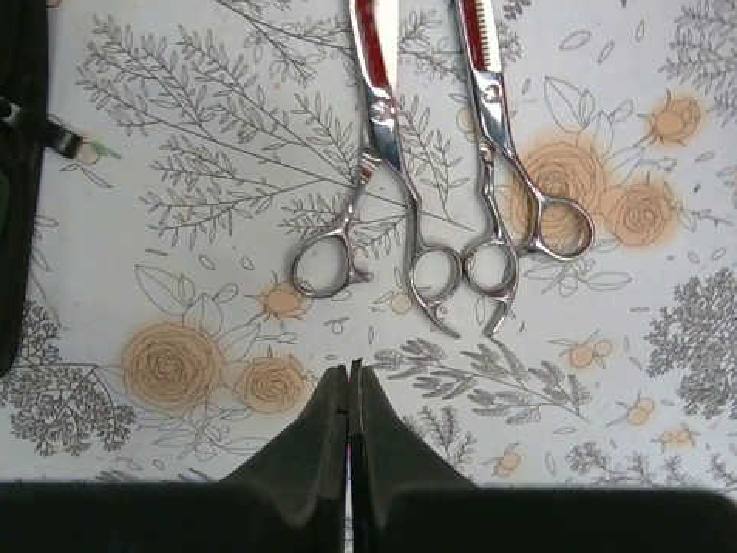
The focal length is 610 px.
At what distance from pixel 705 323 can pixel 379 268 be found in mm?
158

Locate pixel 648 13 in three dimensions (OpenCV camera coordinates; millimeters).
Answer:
(106, -100, 234)

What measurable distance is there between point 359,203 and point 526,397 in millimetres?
120

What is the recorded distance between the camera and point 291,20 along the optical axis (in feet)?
0.703

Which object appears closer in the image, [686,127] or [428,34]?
[428,34]

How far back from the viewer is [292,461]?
0.281ft

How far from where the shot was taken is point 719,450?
0.306 meters

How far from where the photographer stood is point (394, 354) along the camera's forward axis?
0.852 feet

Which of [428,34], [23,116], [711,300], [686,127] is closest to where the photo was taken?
[23,116]

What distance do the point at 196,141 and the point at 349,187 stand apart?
5.9cm

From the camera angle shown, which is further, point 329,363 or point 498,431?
point 498,431

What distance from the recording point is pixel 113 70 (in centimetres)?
20.9

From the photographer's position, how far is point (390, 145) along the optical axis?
233 millimetres

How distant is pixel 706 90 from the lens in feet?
0.812

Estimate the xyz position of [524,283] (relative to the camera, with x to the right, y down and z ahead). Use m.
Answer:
(0.066, 0.003, 0.260)

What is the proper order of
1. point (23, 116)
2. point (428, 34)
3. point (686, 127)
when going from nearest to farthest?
point (23, 116)
point (428, 34)
point (686, 127)

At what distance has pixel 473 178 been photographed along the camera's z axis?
0.242 metres

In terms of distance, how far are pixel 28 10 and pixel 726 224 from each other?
0.280 metres

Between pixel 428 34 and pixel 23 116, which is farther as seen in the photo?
pixel 428 34

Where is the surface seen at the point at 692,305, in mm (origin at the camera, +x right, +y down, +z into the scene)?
(148, 13, 277)

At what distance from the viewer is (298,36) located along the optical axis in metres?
0.216

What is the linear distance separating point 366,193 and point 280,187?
0.109 feet

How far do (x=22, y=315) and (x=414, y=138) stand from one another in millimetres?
162
